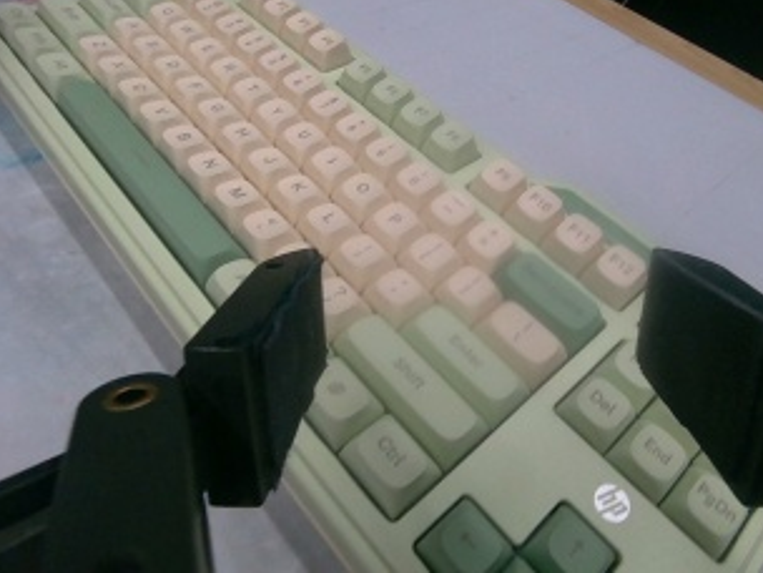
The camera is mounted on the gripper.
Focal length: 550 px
Sanity check: how long is one of the keys really? Measure in metres. A rough figure will do. Leave out the unit. 0.04
The keys — depth? Measure in metres. A rough figure will do. Leave out the unit. 0.17
Let me know whether one of the keys exceeds 0.03 m in width. Return a boolean. False
